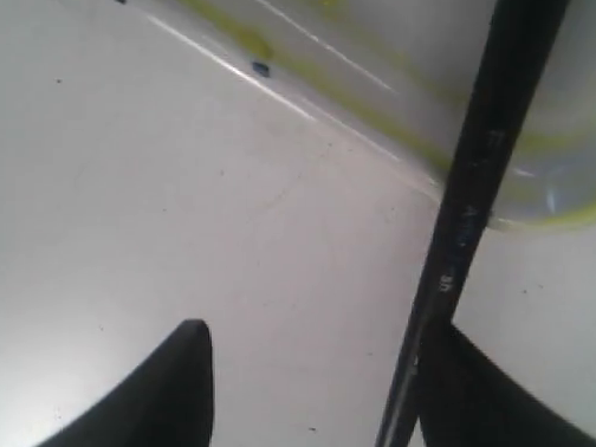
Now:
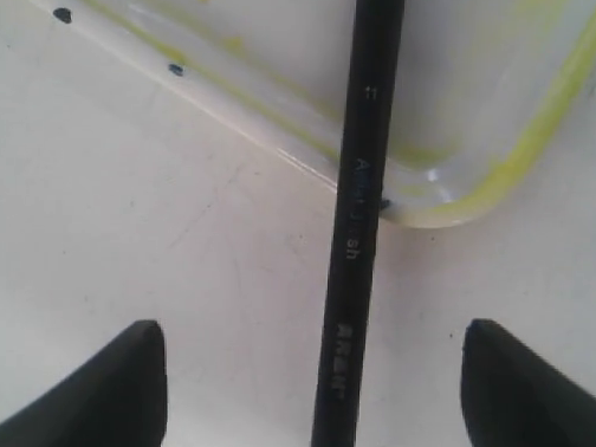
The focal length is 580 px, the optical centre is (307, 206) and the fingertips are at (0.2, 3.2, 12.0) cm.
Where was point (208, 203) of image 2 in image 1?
[294, 178]
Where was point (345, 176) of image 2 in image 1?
[449, 218]
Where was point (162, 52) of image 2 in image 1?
[243, 46]
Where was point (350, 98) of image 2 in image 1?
[468, 138]
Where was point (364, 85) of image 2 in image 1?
[487, 129]
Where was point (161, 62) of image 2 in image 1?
[242, 59]
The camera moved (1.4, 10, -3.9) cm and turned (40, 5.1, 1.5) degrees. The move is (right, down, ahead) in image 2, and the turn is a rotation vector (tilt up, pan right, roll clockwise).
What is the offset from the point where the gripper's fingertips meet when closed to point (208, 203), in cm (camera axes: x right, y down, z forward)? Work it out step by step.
In image 1: (294, 178)
Lens distortion: small
Without the rotation = (294, 178) rotated by (-40, -5.1, -1.5) degrees = (235, 650)
Parallax in y = 650 - 203 = 447 px
Pixels from centre = 650 - 206 = 444 px
Depth = (focal length * move down - pixels from centre * move ahead) / parallax = (580 * 10 - 444 * (-3.9)) / 447 = (5800 - (-1731.6)) / 447 = 7531.6 / 447 = 16.8 cm
Right of the camera = (x - centre x) * depth / focal length = (208 - 307) * 16.8 / 580 = -2.9 cm
Down from the camera = (y - centre y) * depth / focal length = (203 - 206) * 16.8 / 580 = -0.1 cm
Offset = (right, down, depth) - fingertips = (-2.9, -0.1, 16.8) - (0.2, 3.2, 12.0) = (-3.1, -3.3, 4.8) cm
Would closing now pinch that exact spot? no
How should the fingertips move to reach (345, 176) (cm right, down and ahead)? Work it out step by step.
In image 1: (449, 218)
Lens distortion: small
Without the rotation = (449, 218) rotated by (-40, -5.1, -1.5) degrees = (436, 702)
Parallax in y = 702 - 176 = 526 px
Pixels from centre = 702 - 206 = 496 px
Depth = (focal length * move down - pixels from centre * move ahead) / parallax = (580 * 10 - 496 * (-3.9)) / 526 = (5800 - (-1934.4)) / 526 = 7734.4 / 526 = 14.7 cm
Right of the camera = (x - centre x) * depth / focal length = (345 - 307) * 14.7 / 580 = 1.0 cm
Down from the camera = (y - centre y) * depth / focal length = (176 - 206) * 14.7 / 580 = -0.8 cm
Offset = (right, down, depth) - fingertips = (1.0, -0.8, 14.7) - (0.2, 3.2, 12.0) = (0.8, -4.0, 2.7) cm
Would closing now pinch that exact spot? no
